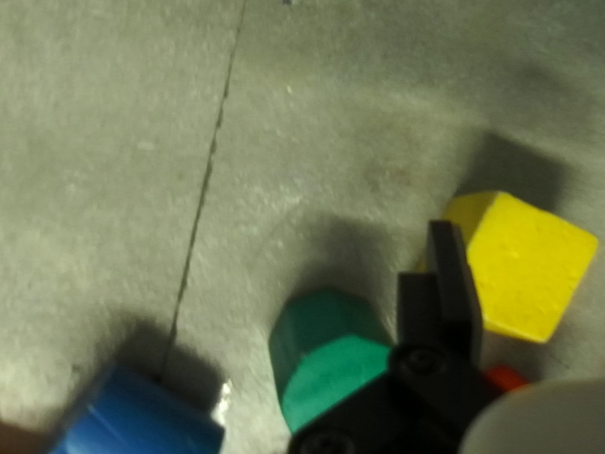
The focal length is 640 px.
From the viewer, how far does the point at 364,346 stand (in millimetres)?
175

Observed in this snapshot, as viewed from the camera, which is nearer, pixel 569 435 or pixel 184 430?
pixel 569 435

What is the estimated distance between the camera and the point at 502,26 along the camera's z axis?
0.652ft

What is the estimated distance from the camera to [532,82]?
204 mm

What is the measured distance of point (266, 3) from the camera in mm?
189

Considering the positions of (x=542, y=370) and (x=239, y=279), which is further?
(x=542, y=370)

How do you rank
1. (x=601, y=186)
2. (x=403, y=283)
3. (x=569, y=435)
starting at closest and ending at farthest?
(x=569, y=435) → (x=403, y=283) → (x=601, y=186)

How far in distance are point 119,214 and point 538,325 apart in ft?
0.436

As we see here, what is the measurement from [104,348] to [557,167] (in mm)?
160

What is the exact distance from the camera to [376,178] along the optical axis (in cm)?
20.6

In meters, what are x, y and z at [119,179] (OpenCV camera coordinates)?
(-0.054, -0.014, 0.198)

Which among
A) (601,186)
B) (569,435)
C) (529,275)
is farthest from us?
(601,186)

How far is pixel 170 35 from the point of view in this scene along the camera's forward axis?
190 mm

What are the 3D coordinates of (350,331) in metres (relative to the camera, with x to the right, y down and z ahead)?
(0.013, 0.029, 0.176)

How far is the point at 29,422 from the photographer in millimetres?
212

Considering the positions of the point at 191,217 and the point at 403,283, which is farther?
the point at 191,217

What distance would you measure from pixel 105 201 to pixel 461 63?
0.117m

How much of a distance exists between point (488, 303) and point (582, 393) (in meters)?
0.115

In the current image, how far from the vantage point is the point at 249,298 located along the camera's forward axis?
0.210 meters

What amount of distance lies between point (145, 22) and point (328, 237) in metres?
0.083

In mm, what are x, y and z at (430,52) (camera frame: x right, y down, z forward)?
(40, -55, 198)

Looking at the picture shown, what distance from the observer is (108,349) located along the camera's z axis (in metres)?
0.209

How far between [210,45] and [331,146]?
0.151ft
